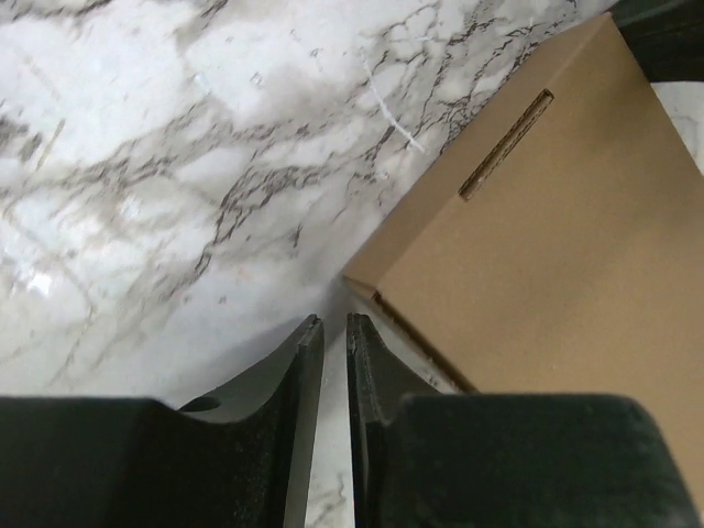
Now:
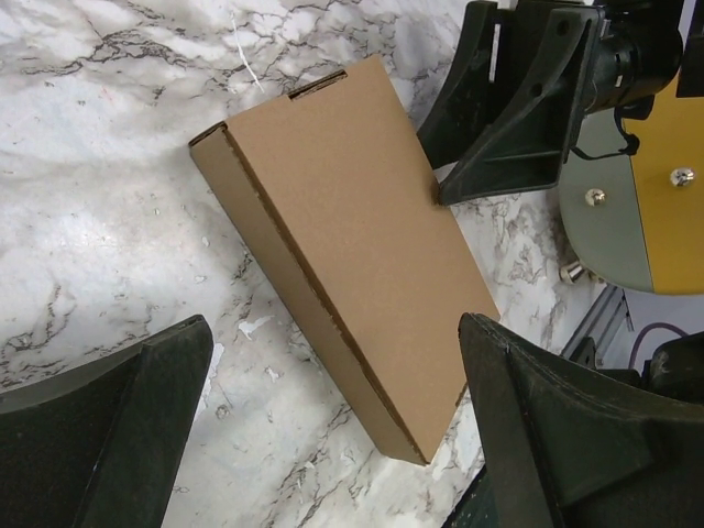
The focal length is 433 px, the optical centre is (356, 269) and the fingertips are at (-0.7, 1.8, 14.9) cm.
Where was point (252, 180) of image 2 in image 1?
[424, 348]
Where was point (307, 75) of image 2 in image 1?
[483, 81]
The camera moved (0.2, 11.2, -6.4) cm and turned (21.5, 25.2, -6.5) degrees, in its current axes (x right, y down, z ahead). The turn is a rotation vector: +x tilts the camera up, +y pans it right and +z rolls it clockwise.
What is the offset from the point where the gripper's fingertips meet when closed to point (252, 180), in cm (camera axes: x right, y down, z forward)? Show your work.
Same point in image 1: (424, 348)
Lens distortion: small
Without the rotation = (424, 348) rotated by (-21.5, -25.2, 6.5) degrees = (200, 544)
Disparity in y = 544 - 180 = 364 px
Pixels from centre = 544 - 269 = 275 px
Depth = (focal length × move down - pixels from centre × move ahead) / disparity = (433 × 11.2 - 275 × (-6.4)) / 364 = (4849.6 - (-1760)) / 364 = 6609.6 / 364 = 18.2 cm
Right of the camera = (x - centre x) × depth / focal length = (252 - 356) × 18.2 / 433 = -4.4 cm
Down from the camera = (y - centre y) × depth / focal length = (180 - 269) × 18.2 / 433 = -3.7 cm
Offset = (right, down, depth) - fingertips = (-4.4, -3.7, 18.2) - (-0.7, 1.8, 14.9) = (-3.7, -5.5, 3.3) cm
Between the fingers? no
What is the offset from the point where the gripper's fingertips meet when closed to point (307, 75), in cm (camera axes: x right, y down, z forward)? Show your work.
Same point in image 1: (483, 81)
Lens distortion: small
Without the rotation = (483, 81) rotated by (-21.5, -25.2, 6.5) degrees = (294, 262)
Disparity in y = 262 - 75 = 187 px
Pixels from centre = 262 - 269 = -7 px
Depth = (focal length × move down - pixels from centre × move ahead) / disparity = (433 × 11.2 - (-7) × (-6.4)) / 187 = (4849.6 - 44.8) / 187 = 4804.8 / 187 = 25.7 cm
Right of the camera = (x - centre x) × depth / focal length = (307 - 356) × 25.7 / 433 = -2.9 cm
Down from the camera = (y - centre y) × depth / focal length = (75 - 269) × 25.7 / 433 = -11.5 cm
Offset = (right, down, depth) - fingertips = (-2.9, -11.5, 25.7) - (-0.7, 1.8, 14.9) = (-2.2, -13.3, 10.8) cm
Between the fingers? no
